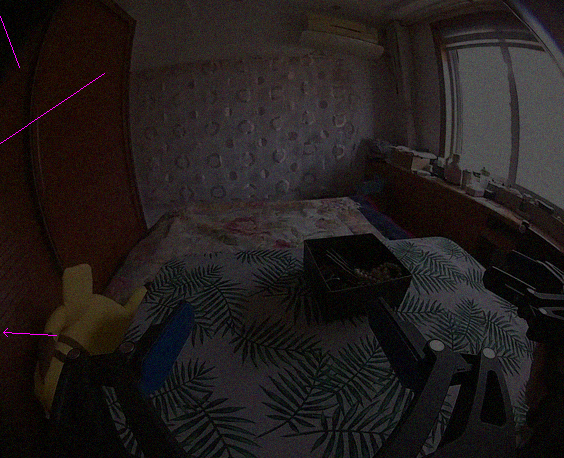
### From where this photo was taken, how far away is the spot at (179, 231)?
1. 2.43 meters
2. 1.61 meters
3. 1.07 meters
3.

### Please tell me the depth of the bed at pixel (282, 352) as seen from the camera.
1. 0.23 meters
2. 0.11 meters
1.

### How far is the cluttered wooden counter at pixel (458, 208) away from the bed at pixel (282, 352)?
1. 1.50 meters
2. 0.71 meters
1.

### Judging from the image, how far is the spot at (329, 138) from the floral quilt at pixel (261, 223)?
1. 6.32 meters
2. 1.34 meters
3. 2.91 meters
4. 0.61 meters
2.

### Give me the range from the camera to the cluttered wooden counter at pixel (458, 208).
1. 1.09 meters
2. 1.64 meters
1.

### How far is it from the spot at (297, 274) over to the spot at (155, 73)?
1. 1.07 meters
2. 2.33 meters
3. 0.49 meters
2.

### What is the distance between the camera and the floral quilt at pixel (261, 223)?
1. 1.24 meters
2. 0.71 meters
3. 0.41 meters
1.

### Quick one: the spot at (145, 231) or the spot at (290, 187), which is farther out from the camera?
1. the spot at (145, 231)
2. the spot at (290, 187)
2.

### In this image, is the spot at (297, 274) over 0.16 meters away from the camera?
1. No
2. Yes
2.

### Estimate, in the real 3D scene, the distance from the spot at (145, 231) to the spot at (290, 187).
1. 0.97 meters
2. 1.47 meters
2.

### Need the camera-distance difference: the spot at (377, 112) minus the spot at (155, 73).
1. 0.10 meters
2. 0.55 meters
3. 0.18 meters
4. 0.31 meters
2.

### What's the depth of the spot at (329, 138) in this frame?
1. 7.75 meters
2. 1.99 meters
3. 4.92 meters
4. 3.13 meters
2.

